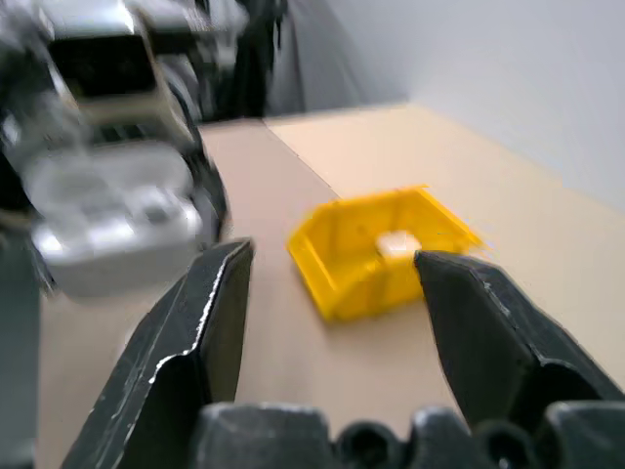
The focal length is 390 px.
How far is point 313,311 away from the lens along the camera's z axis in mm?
379

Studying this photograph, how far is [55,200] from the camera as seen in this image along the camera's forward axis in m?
0.125

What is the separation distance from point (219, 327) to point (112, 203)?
83mm

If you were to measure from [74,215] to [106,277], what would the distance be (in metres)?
0.022

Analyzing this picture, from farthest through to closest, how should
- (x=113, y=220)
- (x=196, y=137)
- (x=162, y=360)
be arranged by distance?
(x=196, y=137) → (x=113, y=220) → (x=162, y=360)

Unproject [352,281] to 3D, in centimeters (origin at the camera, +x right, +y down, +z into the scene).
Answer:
(3.7, 4.0, 32.0)

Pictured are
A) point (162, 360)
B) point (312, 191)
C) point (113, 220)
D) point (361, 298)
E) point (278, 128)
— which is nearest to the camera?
point (162, 360)

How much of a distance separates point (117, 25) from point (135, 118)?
1.30 inches

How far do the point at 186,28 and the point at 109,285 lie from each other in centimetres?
11.3

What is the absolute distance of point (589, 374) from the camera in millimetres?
60

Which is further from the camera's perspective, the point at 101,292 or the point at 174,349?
the point at 101,292

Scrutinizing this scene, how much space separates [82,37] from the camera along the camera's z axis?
13.5 centimetres

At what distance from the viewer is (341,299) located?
33.5cm

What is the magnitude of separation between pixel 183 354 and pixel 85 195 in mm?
94

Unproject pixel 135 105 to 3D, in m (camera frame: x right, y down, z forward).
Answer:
(-0.068, -0.051, 0.152)

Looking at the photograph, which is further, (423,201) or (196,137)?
(423,201)

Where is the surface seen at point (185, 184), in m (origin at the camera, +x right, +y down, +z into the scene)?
(-0.045, -0.018, 0.141)

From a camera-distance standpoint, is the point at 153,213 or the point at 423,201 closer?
the point at 153,213

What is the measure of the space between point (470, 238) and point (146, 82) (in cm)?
33.2

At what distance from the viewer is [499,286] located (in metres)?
0.071

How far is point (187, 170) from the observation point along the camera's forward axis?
144mm

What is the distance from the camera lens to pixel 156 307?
2.63 inches

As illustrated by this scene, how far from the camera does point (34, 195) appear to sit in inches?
4.87
